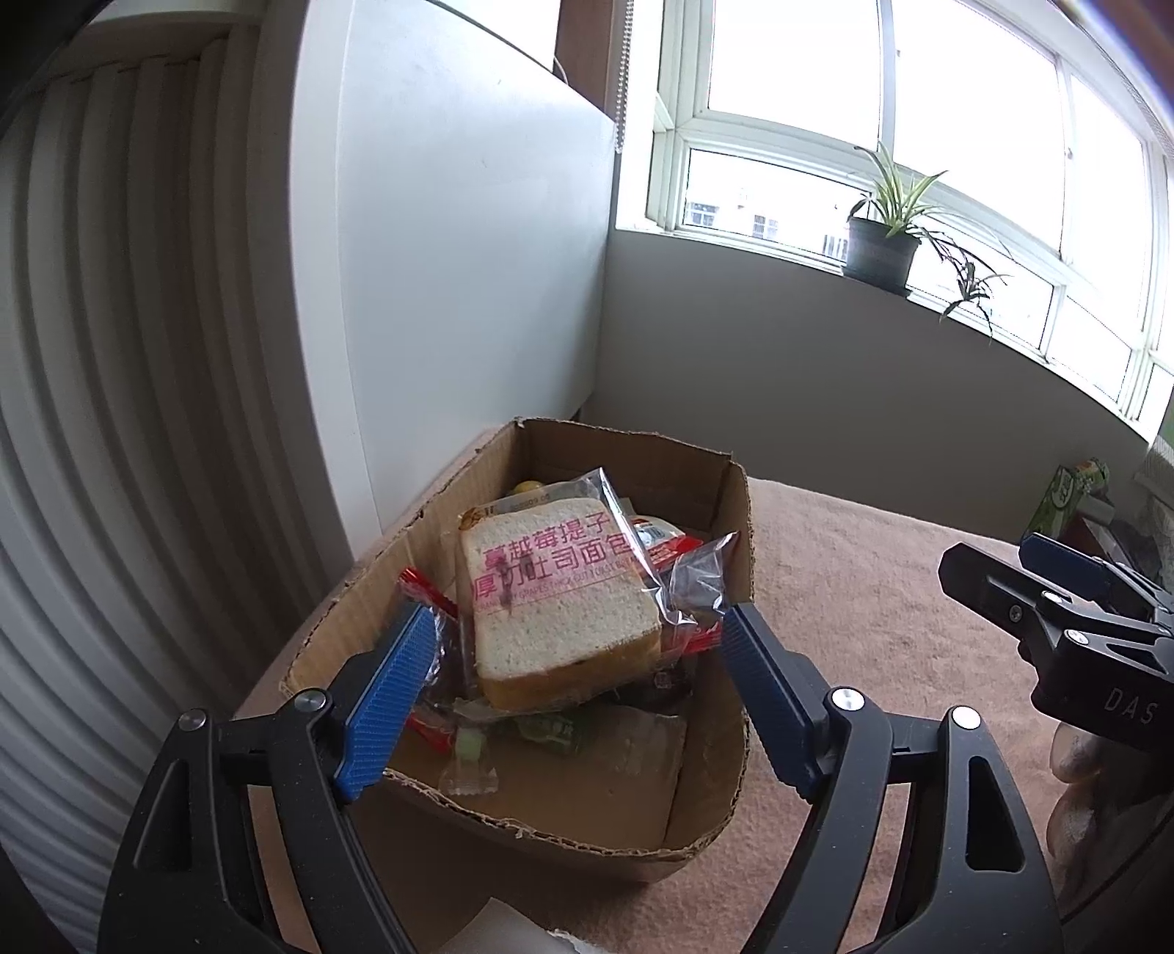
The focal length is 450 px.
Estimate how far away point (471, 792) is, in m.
0.154
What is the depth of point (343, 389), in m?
0.233
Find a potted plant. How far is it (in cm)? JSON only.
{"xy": [882, 243], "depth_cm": 56.4}
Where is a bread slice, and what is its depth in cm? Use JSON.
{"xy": [564, 647], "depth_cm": 17.2}
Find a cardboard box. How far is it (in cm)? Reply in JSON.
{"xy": [564, 820], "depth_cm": 15.1}
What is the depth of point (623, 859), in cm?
9.9
